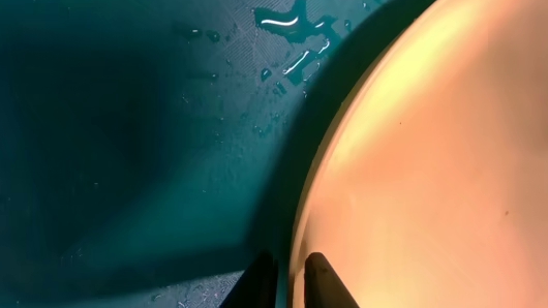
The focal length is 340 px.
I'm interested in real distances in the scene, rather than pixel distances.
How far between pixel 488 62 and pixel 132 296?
4.94 inches

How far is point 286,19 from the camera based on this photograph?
87mm

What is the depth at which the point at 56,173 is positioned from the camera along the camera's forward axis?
3.18 inches

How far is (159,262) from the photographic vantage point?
93 millimetres

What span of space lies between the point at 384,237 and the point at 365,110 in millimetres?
42

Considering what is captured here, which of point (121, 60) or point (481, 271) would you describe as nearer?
point (121, 60)

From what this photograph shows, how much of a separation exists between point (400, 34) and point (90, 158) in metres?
0.087

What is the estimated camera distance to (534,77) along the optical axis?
0.109 m

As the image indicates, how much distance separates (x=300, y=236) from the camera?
0.092m

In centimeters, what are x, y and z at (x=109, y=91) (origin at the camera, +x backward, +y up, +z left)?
(-8.0, 1.5, 3.8)

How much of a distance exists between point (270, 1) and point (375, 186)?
0.060 m

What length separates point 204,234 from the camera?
0.094 metres

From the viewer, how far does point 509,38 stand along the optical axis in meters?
0.101

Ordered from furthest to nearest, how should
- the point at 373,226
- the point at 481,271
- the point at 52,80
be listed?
1. the point at 481,271
2. the point at 373,226
3. the point at 52,80

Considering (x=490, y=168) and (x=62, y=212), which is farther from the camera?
(x=490, y=168)

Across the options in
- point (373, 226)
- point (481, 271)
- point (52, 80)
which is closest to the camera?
point (52, 80)

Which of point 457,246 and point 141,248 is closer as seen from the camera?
point 141,248

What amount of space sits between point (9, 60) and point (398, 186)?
0.104 metres

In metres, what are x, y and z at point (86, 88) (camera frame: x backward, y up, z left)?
(-0.078, 0.015, 0.043)

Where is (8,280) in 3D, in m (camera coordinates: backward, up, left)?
(-0.084, -0.030, 0.064)

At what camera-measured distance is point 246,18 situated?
0.085 metres

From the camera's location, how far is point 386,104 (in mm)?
94

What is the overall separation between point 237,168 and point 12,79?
5.4cm
